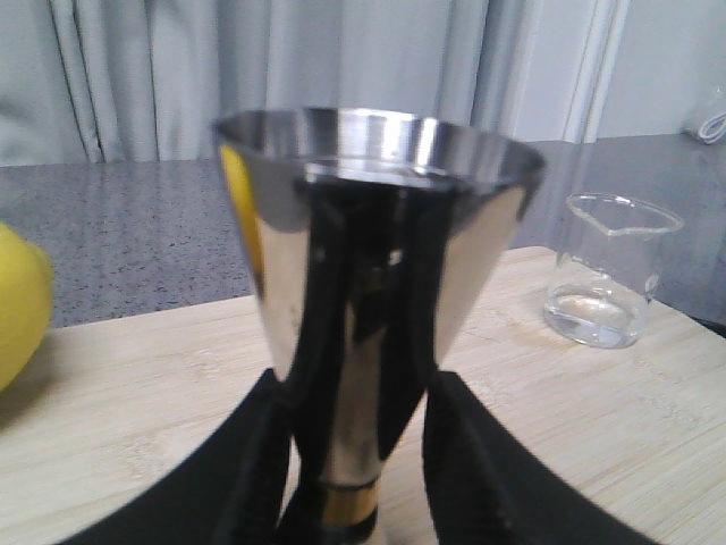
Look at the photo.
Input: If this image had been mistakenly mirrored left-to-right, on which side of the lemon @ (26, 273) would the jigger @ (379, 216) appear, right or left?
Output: Left
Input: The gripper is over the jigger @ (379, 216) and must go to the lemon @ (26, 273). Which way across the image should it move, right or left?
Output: Left
